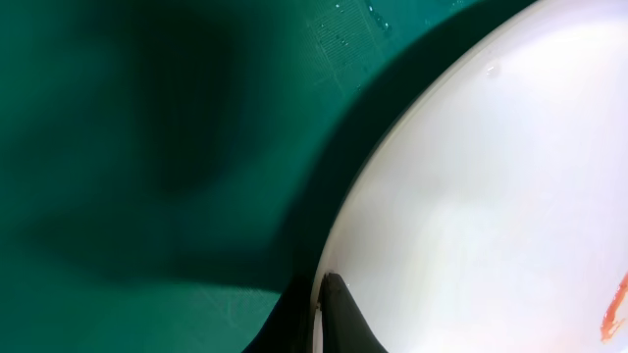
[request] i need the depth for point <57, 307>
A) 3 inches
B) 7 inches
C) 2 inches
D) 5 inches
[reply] A
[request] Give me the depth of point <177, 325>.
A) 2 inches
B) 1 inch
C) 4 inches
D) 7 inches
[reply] C
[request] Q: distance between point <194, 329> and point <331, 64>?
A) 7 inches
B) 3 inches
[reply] B
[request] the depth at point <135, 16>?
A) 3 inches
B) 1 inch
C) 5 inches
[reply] A
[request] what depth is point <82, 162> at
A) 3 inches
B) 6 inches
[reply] A
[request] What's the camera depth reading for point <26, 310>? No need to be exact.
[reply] 3 inches
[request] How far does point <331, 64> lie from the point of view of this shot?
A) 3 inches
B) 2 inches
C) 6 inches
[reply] A
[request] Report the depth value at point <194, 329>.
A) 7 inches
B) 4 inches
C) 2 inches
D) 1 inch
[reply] B
